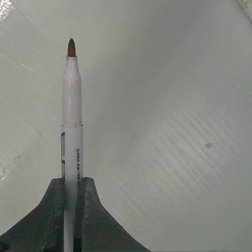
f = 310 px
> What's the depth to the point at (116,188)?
0.222 m
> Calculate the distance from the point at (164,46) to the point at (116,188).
0.104 m
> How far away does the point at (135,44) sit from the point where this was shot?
0.218 m
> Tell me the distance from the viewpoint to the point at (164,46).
0.222 m
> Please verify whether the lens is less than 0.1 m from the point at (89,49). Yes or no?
no
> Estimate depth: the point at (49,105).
0.209 m
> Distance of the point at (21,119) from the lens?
0.206 m
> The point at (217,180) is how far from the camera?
0.236 m
